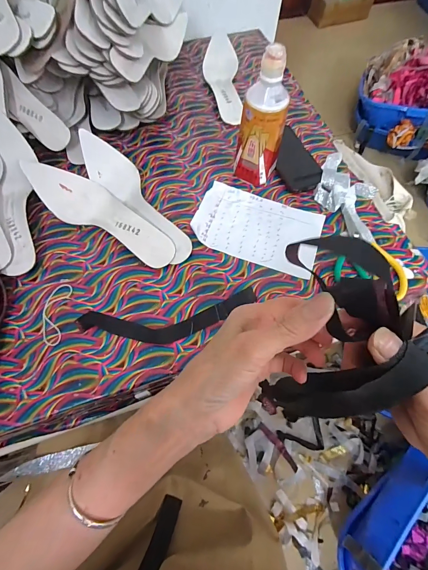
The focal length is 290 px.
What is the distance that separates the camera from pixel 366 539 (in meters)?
0.685

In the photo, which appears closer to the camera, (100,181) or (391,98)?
(100,181)

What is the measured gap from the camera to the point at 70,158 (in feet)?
1.811

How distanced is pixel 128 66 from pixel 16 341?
0.458 m

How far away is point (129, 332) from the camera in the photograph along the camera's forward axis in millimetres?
409

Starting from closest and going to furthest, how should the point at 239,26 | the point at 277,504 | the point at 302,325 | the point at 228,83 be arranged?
the point at 302,325
the point at 228,83
the point at 239,26
the point at 277,504

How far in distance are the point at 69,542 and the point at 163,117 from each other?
670 mm

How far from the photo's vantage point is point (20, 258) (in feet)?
1.426

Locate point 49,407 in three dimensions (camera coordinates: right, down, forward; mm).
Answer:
(-205, 153, 366)

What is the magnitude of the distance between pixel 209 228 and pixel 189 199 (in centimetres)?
7.5

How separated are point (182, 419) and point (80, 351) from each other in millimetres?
256

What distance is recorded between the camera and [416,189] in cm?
142.1

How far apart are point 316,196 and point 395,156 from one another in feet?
4.894

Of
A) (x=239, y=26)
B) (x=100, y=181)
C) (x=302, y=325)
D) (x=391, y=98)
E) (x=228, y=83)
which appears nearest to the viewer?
(x=302, y=325)

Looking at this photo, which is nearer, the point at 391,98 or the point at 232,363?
the point at 232,363

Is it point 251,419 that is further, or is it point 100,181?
point 251,419

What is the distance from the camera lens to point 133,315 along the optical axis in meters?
0.424

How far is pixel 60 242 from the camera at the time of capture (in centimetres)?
47.3

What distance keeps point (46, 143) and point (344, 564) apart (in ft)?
3.770

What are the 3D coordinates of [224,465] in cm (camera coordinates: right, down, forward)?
(1.7, 30.9, 50.1)

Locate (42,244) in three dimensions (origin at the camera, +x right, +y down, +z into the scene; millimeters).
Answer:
(-273, -64, 468)

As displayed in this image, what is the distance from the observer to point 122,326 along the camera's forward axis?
1.346ft

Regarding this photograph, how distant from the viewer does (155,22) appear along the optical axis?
0.543 metres
